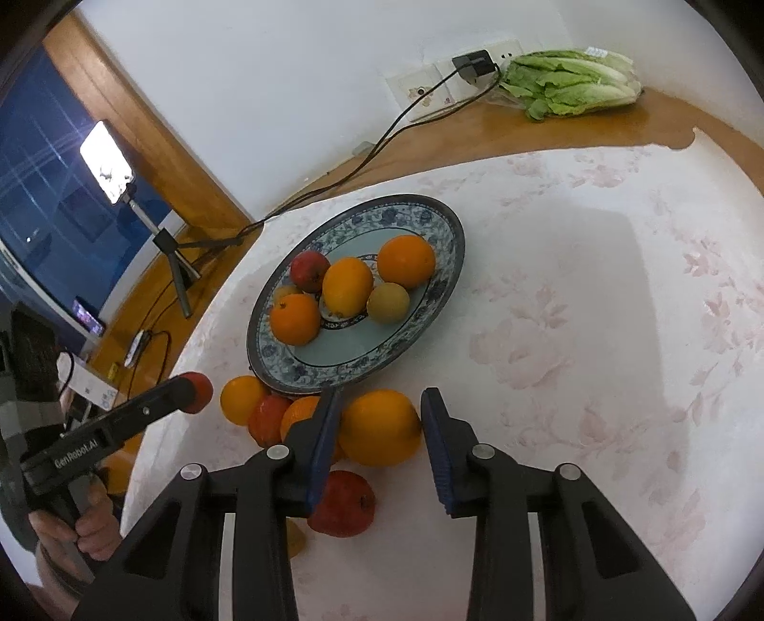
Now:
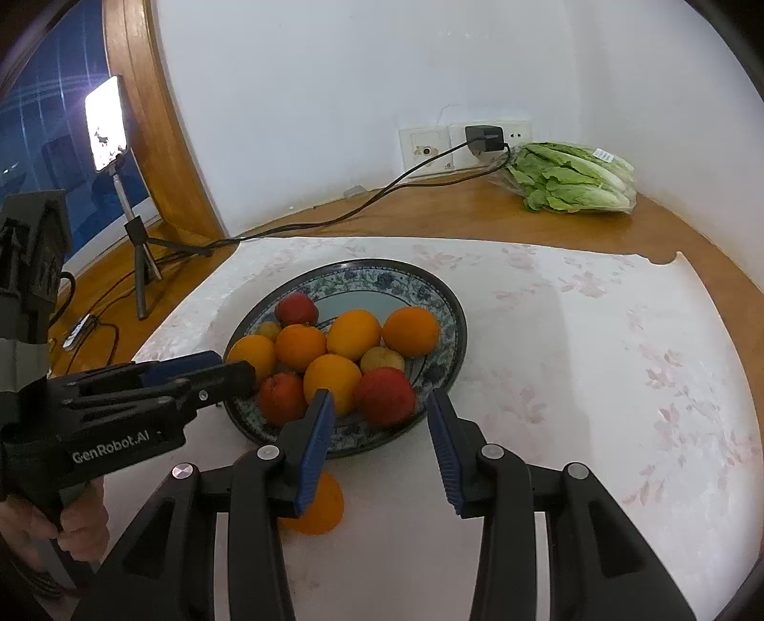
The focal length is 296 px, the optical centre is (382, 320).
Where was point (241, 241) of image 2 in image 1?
[265, 222]
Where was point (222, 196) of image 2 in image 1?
[237, 188]
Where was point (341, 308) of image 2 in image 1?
[351, 252]
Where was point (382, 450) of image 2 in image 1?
[393, 377]
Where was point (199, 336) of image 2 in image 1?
[235, 313]
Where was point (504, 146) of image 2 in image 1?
[494, 66]
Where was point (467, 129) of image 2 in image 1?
[454, 61]
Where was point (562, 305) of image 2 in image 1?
[574, 200]
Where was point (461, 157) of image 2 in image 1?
[458, 89]
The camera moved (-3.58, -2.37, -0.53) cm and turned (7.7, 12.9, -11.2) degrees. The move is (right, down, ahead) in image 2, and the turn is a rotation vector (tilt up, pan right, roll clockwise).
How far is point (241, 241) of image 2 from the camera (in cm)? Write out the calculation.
In image 1: (265, 222)
Lens distortion: too large to triangulate
Depth by eye ≈ 40.7 cm
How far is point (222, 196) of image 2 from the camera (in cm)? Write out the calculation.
In image 1: (237, 188)
Lens distortion: too large to triangulate
Depth by eye ≈ 40.6 cm
